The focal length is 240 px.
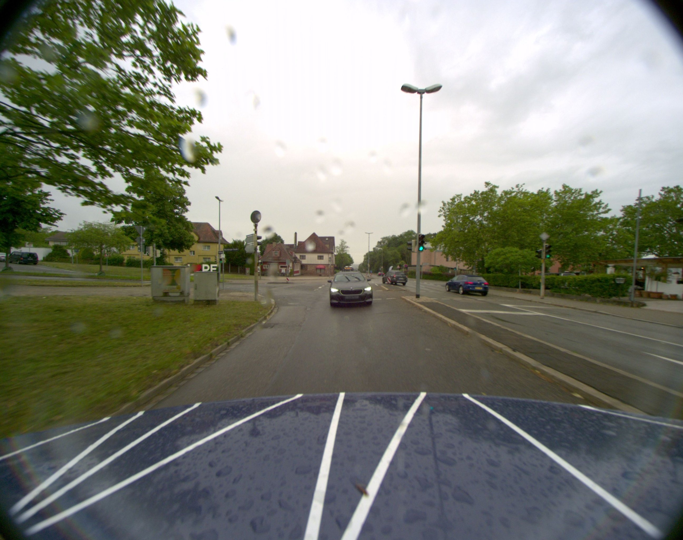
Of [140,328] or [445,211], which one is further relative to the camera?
[445,211]

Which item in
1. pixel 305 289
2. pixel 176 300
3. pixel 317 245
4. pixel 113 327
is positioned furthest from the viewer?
pixel 317 245

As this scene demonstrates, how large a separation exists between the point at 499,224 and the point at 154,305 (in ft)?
103

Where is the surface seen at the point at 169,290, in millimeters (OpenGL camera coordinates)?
(-6298, -642, -8708)

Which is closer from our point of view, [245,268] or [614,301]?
[614,301]

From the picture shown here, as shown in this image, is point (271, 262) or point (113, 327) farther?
point (271, 262)

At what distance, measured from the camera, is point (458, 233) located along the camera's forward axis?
24.8m

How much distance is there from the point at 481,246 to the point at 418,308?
18.8m

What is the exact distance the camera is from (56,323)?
5.73 metres

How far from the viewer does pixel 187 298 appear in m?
9.09

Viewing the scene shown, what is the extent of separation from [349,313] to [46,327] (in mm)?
8122

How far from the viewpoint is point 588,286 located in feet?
42.7

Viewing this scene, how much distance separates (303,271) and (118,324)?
5633 centimetres

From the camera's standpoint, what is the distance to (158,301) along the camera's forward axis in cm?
869

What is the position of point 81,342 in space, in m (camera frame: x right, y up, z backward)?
(-5.17, -1.38, -4.74)

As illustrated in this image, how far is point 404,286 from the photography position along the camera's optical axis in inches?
1016

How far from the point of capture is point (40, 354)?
4.07m

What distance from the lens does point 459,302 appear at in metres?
13.3

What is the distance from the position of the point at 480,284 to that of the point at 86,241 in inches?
1445

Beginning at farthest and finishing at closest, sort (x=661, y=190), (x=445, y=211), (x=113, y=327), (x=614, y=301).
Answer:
(x=661, y=190), (x=445, y=211), (x=614, y=301), (x=113, y=327)

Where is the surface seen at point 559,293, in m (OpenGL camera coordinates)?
(13.76, -1.35, -15.27)

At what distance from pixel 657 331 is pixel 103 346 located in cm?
1515

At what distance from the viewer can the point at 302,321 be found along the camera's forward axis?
8.07 m
